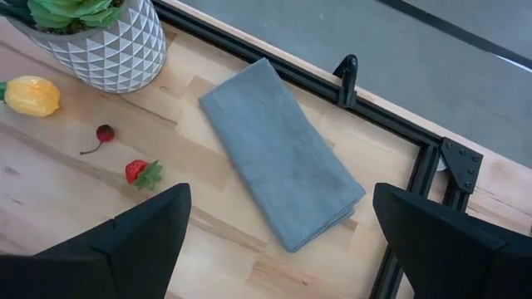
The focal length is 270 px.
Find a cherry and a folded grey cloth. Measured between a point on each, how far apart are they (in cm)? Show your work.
Cherry: at (103, 133), depth ≈ 34.5 cm
Folded grey cloth: at (278, 170), depth ≈ 36.2 cm
Difference in the image plane ≈ 22.9 cm
Depth difference = 36.2 − 34.5 = 1.7 cm
Straight-line distance = √(difference in the image plane² + depth difference²) = √(22.9² + 1.7²) = 23.0 cm
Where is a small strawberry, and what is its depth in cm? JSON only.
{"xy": [136, 173], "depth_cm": 32.6}
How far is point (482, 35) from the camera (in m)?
1.511
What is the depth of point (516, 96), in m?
1.438
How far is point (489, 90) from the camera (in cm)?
143.1
